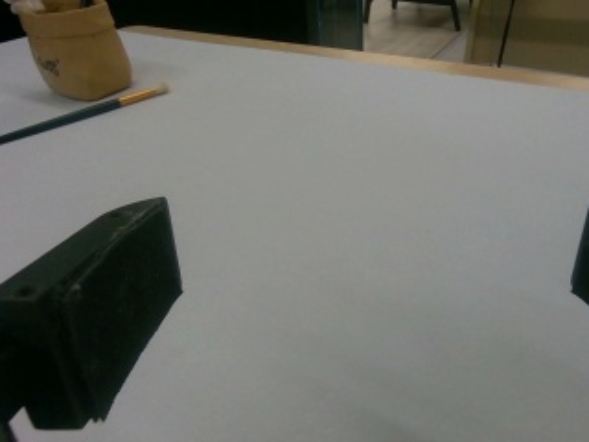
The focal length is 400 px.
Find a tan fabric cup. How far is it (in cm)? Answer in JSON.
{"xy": [78, 50], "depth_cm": 35.4}
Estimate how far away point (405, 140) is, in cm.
30.2
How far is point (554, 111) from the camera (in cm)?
33.4
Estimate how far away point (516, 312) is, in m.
0.175
